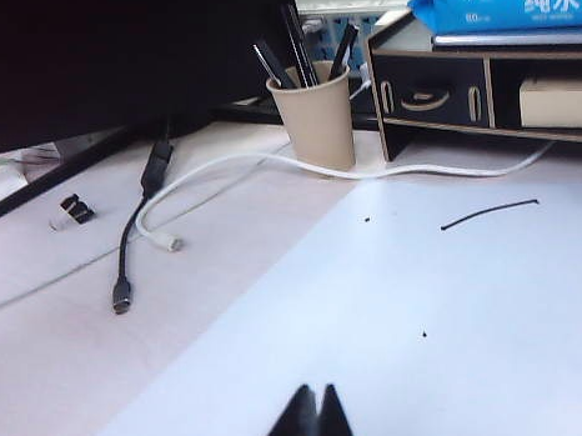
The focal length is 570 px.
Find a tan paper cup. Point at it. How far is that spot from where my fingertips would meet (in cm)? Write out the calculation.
Where the fingertips would meet: pixel (321, 392), depth ≈ 9.6 cm
Tan paper cup: pixel (315, 111), depth ≈ 49.5 cm
Forward = object depth − fingertip depth = 49.5 − 9.6 = 39.9 cm
Right of the fingertips ≈ -4.3 cm
Down from the fingertips ≈ -8.9 cm
Distance = √(forward² + right² + down²) = √(39.9² + (-4.3)² + (-8.9)²) = 41.1 cm
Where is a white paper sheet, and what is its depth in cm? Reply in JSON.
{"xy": [543, 367], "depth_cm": 30.1}
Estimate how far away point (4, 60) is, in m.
0.559
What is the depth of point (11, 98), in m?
0.578
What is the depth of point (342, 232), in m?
0.445
